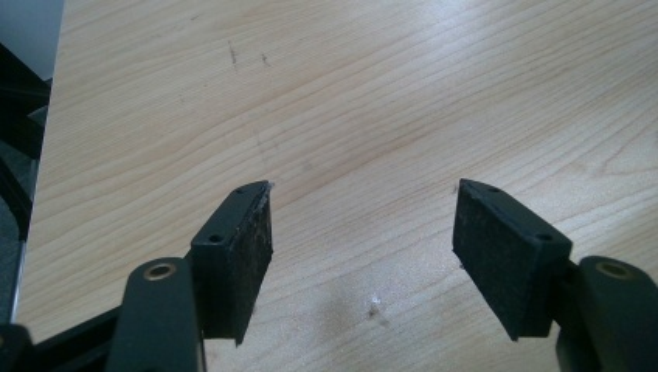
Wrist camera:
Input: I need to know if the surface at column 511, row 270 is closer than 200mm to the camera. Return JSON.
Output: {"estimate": true}
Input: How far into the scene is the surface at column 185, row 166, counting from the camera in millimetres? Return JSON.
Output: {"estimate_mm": 199}
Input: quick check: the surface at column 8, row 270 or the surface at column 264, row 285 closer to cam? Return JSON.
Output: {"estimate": "surface at column 264, row 285"}
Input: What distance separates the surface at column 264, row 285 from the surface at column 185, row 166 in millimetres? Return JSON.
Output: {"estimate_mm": 92}
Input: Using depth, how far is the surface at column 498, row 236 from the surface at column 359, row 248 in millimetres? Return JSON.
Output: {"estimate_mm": 78}
